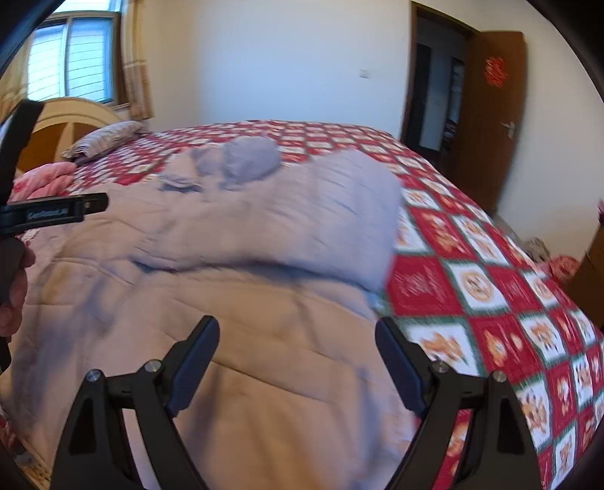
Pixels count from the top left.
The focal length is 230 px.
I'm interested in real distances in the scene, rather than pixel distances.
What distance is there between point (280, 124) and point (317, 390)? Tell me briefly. I get 1261 millimetres.
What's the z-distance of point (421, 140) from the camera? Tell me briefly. Roughly 3198 millimetres from the viewpoint.
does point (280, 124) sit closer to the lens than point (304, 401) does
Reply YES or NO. NO.
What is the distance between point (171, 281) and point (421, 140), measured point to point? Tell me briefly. Close to 4315 millimetres.
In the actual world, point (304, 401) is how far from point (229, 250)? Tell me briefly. Roughly 137 millimetres in a straight line.
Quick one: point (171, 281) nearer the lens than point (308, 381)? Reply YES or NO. NO.
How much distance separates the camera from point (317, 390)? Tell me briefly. It's 115 millimetres away.
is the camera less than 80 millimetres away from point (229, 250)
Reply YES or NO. NO.
